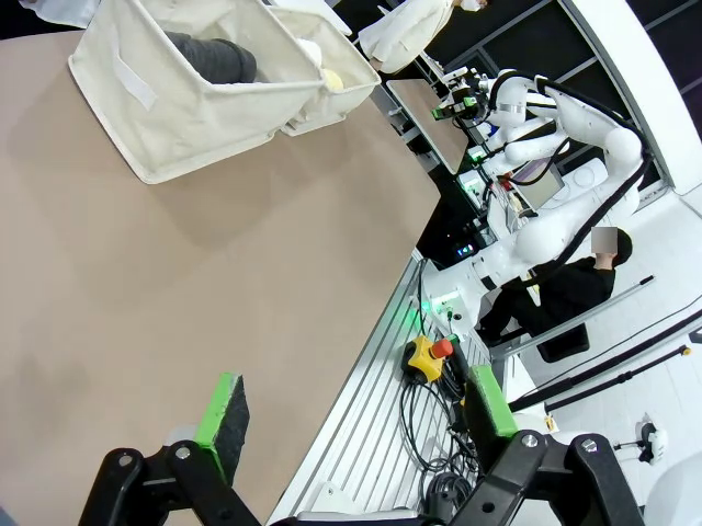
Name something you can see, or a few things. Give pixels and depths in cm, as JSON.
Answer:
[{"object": "red button", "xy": [444, 347], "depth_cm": 82.0}, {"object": "table", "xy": [166, 285], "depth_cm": 34.6}]

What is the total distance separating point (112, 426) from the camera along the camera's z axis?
0.807ft

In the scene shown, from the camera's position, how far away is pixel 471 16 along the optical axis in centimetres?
339.0

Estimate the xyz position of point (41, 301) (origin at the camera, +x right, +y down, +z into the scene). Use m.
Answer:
(-0.241, 0.025, 0.243)

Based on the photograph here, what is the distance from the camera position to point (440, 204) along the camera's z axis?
2.022 meters

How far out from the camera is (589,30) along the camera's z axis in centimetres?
289.7

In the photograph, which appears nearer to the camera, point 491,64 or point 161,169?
point 161,169

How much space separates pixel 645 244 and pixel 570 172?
1.202 meters

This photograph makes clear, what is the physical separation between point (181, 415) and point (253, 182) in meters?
0.325

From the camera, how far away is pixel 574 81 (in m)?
3.382

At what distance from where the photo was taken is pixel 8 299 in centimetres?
22.0

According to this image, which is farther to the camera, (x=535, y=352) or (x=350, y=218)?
(x=535, y=352)

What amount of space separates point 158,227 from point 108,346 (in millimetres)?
140

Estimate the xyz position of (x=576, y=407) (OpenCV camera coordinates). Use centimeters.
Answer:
(155.4, 94.8, 233.0)

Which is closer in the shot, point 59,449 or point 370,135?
point 59,449

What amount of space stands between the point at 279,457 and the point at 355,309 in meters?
0.253

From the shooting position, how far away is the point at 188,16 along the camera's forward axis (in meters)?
0.454

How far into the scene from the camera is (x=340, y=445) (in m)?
0.596
